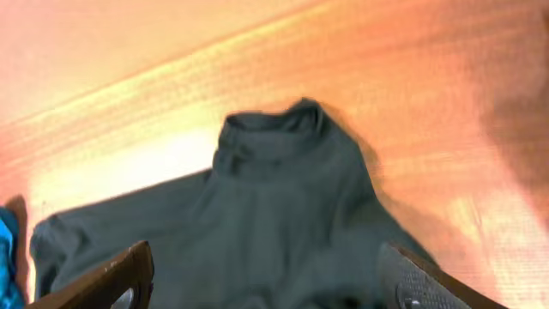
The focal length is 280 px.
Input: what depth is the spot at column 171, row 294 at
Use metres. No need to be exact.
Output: ~0.35 metres
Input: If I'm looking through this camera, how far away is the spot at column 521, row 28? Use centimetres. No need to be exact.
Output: ~28 centimetres
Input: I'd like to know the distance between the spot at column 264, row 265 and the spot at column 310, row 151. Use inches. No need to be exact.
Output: ~5 inches
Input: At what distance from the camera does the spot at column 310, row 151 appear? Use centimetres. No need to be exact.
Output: ~32 centimetres
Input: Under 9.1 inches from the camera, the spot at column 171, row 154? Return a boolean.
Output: false
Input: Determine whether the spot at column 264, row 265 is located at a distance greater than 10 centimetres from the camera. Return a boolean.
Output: true
